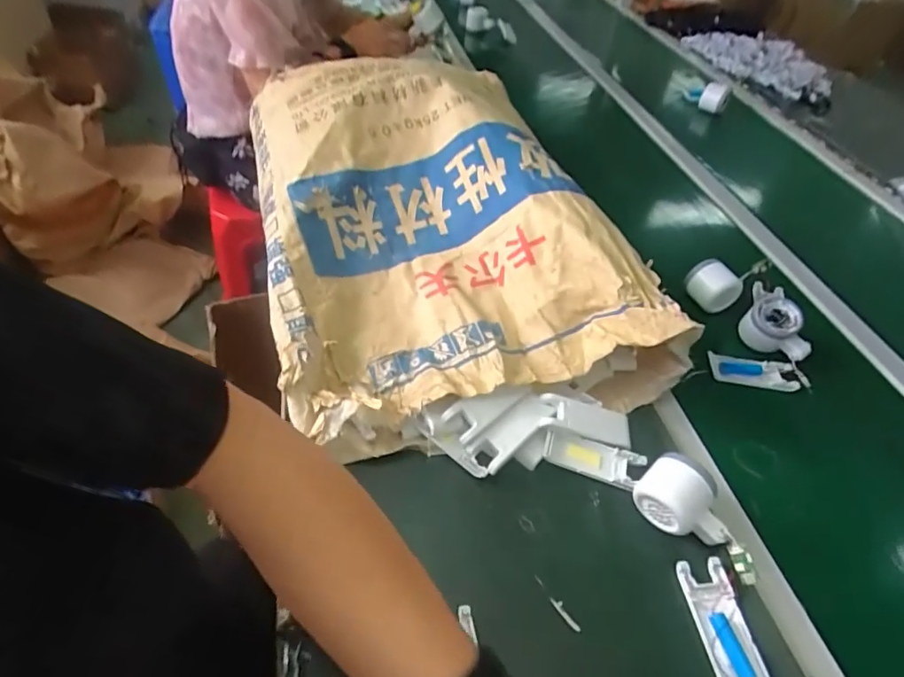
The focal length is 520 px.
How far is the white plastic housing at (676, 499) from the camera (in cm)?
48.2
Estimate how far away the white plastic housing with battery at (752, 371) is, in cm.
65.4
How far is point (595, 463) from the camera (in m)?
0.521
